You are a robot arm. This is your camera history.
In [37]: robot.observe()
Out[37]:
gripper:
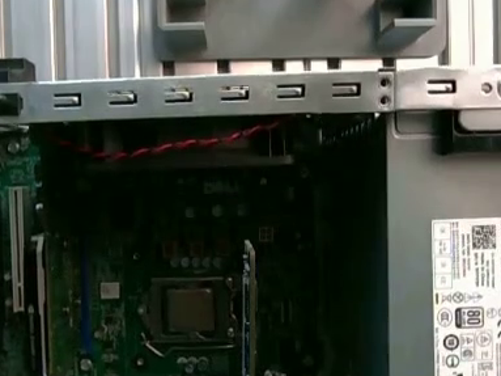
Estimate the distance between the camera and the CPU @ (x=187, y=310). 35.5 cm
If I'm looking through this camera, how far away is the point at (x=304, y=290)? 36.5 cm
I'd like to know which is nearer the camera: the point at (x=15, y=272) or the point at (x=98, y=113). The point at (x=98, y=113)
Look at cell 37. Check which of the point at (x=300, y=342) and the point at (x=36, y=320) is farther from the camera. The point at (x=300, y=342)
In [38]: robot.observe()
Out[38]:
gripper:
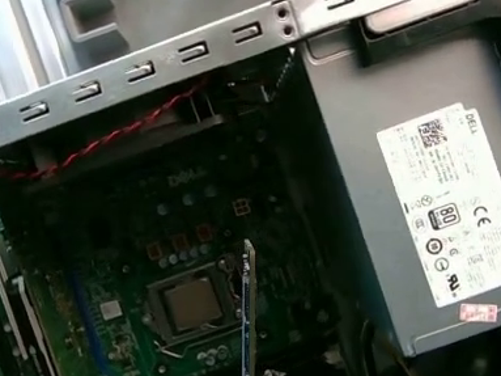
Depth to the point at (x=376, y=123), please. 21.9 cm
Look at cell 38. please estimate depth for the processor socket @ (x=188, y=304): 35.1 cm
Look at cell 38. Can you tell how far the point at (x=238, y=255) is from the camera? 35.5 cm
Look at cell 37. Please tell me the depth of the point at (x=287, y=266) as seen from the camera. 36.3 cm
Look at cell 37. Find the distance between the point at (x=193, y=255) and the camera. 35.4 cm
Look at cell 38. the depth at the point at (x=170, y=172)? 35.6 cm
